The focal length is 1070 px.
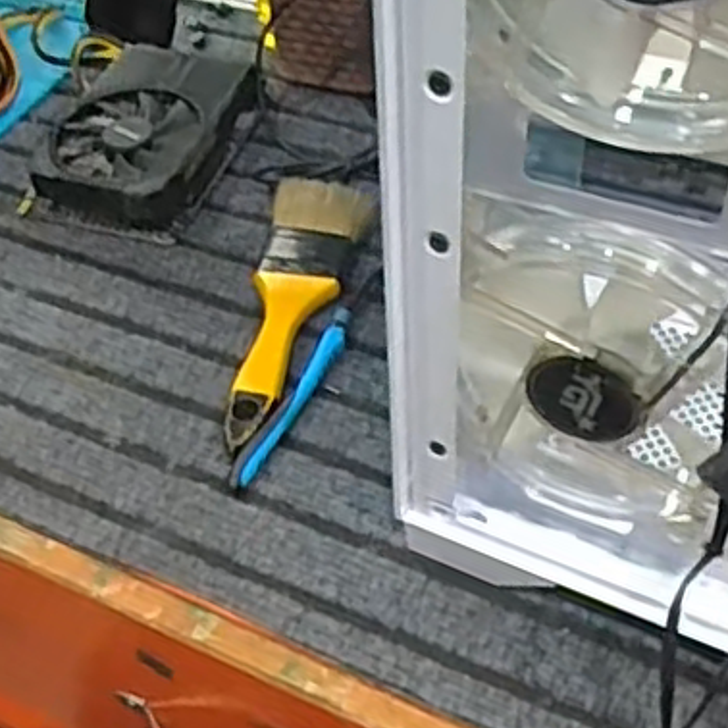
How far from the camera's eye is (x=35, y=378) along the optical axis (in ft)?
1.84

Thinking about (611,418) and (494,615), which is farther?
(494,615)

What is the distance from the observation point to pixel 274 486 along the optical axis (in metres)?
0.51

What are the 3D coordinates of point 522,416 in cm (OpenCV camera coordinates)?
(5.7, 1.9, 39.5)

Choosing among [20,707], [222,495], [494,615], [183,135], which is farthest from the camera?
[20,707]

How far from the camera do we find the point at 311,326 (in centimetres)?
56.5

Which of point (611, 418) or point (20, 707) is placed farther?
point (20, 707)

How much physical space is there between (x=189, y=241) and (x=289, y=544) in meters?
0.22

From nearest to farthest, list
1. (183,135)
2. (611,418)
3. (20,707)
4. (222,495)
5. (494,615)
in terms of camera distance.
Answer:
(611,418), (494,615), (222,495), (183,135), (20,707)

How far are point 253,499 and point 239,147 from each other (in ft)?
0.92

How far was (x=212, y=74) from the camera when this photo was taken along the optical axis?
2.251 feet

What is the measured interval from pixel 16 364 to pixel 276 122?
0.819ft

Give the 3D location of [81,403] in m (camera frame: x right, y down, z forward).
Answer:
(-0.146, 0.020, 0.547)

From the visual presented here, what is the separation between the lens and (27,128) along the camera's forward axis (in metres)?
0.73

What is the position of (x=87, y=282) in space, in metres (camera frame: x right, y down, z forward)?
(-0.160, -0.047, 0.611)

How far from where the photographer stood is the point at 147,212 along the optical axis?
2.009 ft

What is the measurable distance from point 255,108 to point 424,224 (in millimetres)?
387

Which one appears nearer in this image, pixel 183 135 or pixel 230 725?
pixel 230 725

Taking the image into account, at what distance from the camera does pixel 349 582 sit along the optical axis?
46.9 centimetres

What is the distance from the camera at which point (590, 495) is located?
1.363 ft

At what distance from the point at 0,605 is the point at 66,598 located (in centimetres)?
5.3

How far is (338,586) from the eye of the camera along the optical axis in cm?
46.7

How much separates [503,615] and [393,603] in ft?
0.15
